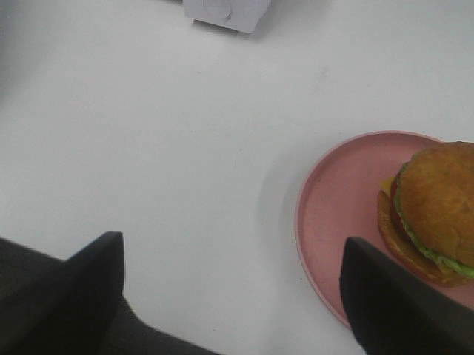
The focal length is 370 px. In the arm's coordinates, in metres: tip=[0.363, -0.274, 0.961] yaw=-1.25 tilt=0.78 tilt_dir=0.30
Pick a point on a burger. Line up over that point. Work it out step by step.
Burger: at (434, 211)
Where the gripper would land: (225, 301)
Error right in the picture ≈ 0.151 m
Error up in the picture ≈ 0.057 m
Picture right, in the arm's axes = (cos(yaw), sin(yaw)) = (cos(-1.25), sin(-1.25)) = (0.315, -0.949)
Picture up, in the arm's axes = (-sin(yaw), cos(yaw)) = (0.949, 0.315)
Move = error right × picture right + error up × picture up = 0.151 × (0.315, -0.949) + 0.057 × (0.949, 0.315) = (0.102, -0.125) m
Goal = tip + move = (0.363, -0.274) + (0.102, -0.125) = (0.465, -0.399) m
Distance to move = √(0.102² + (-0.125)²) = 0.161 m
Lined up already (within 0.02 m)? 0.161 ≥ 0.02, so no
